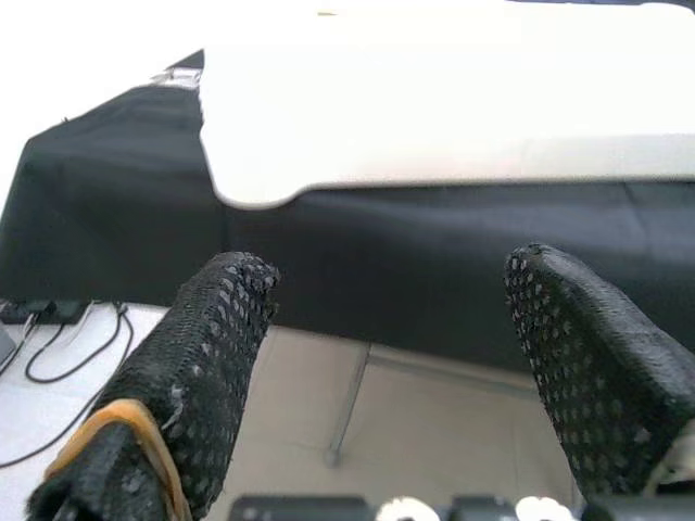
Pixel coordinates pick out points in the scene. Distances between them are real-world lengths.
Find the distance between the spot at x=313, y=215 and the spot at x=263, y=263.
19.5 centimeters
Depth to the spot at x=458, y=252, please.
26.9 centimeters
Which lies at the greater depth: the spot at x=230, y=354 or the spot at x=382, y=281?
The spot at x=382, y=281
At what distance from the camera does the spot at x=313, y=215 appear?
28.8 centimeters
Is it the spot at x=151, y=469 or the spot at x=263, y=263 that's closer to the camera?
The spot at x=151, y=469
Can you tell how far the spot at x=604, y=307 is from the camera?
7.0 centimeters
